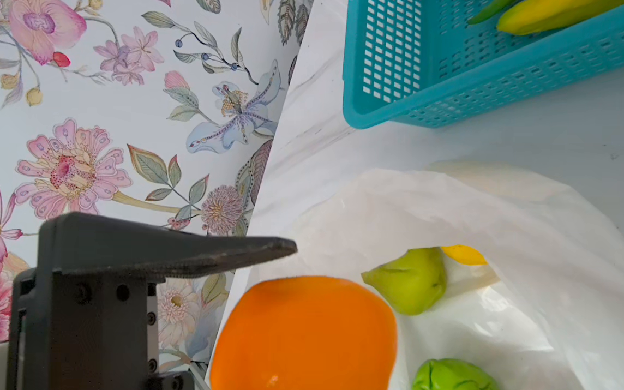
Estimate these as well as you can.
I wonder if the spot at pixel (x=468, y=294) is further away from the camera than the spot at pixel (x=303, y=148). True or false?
false

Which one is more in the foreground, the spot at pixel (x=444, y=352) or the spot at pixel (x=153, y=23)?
spot at pixel (x=444, y=352)

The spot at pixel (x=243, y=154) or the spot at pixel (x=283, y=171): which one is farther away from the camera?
spot at pixel (x=243, y=154)

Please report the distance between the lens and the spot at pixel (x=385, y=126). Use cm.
47.8

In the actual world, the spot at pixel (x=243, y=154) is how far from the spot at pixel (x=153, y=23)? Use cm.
25.4

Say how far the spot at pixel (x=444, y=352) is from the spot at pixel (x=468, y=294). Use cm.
5.5

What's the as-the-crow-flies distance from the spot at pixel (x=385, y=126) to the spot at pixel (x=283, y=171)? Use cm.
20.7

